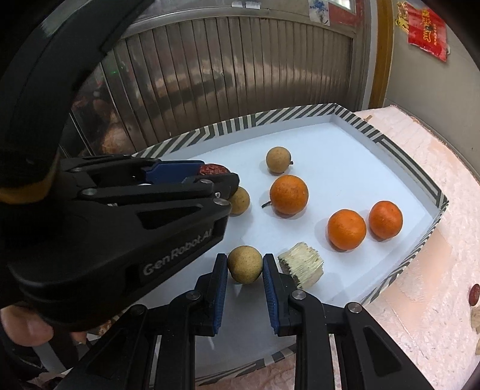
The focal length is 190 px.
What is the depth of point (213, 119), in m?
0.329
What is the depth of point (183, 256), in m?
0.060
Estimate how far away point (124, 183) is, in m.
0.106
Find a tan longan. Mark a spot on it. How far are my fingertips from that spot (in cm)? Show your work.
Where the fingertips would meet: at (242, 264), depth ~ 12.9 cm
Tan longan: at (245, 264), depth ~ 10.8 cm
Forward = object depth - fingertip depth = 10.8 - 12.9 = -2.1 cm
Right of the fingertips ~ 0.2 cm
Down from the fingertips ~ -0.6 cm
Total distance = sqrt(forward**2 + right**2 + down**2) = sqrt((-2.1)**2 + 0.2**2 + (-0.6)**2) = 2.2 cm
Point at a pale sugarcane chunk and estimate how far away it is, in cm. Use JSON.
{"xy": [301, 268], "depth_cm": 10.2}
